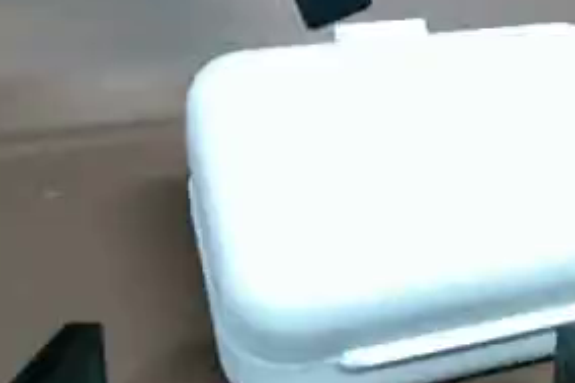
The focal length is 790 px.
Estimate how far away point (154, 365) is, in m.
0.16
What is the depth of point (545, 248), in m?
0.15
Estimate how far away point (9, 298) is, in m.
0.18
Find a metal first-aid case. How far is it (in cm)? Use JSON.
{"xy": [420, 201], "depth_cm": 15.3}
